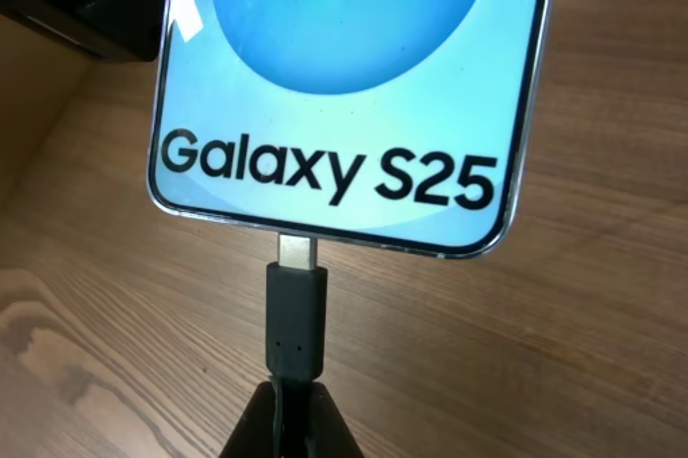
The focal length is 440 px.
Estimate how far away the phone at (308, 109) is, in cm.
8.5
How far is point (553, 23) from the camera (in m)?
0.455
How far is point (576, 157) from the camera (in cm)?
39.8
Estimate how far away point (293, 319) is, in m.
0.096
